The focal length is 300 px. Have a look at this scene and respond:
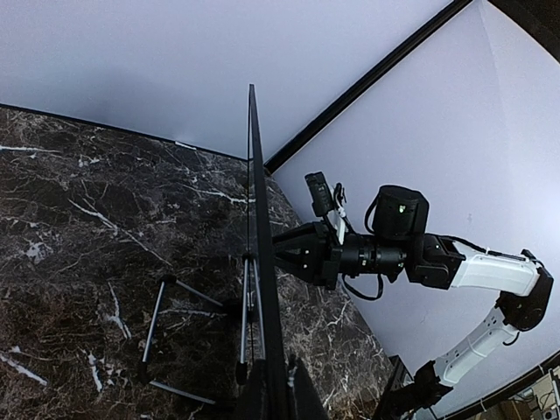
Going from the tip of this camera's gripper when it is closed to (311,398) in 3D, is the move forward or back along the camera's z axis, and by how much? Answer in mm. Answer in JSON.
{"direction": "back", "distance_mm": 26}

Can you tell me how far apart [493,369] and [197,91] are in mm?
1049

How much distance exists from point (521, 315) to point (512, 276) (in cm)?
9.0

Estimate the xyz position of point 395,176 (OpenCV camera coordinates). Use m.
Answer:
(0.354, -0.100, 0.809)

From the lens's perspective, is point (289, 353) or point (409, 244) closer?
point (409, 244)

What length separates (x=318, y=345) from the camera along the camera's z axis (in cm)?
53.2

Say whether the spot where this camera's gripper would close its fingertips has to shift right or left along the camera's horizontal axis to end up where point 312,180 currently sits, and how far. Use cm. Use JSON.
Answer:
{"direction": "right", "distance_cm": 4.9}

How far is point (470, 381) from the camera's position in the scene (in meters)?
0.637

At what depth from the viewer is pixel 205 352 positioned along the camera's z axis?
0.348 m

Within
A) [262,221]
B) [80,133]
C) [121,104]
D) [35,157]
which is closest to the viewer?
[262,221]

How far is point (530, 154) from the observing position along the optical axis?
0.592 metres

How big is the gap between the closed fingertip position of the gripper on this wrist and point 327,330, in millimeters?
549

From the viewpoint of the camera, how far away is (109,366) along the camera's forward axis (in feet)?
0.804

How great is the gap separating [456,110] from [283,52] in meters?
0.511

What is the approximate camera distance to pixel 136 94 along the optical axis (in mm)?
499

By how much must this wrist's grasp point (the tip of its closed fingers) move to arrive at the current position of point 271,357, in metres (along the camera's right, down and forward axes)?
(-0.003, -0.009, -0.007)

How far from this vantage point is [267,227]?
0.442ft

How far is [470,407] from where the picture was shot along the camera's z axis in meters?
0.617

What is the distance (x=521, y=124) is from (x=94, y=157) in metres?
0.993

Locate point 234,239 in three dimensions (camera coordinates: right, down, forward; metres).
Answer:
(-0.072, 0.053, 0.558)

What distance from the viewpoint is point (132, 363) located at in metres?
0.266

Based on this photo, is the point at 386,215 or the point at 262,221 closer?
the point at 262,221

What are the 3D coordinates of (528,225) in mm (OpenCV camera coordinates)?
(683, 38, 598)

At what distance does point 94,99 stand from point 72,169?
0.172 m

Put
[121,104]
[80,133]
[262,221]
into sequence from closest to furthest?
1. [262,221]
2. [80,133]
3. [121,104]

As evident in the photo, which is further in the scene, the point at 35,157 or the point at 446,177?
the point at 446,177

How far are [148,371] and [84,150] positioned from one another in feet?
1.100
